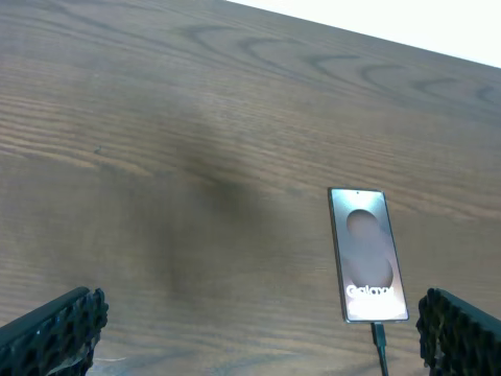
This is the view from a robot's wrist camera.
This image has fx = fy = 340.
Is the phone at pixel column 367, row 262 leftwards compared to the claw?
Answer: no
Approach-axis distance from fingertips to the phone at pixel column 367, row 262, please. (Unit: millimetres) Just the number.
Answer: 251
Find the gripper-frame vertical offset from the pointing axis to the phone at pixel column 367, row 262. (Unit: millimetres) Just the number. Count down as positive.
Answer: 182
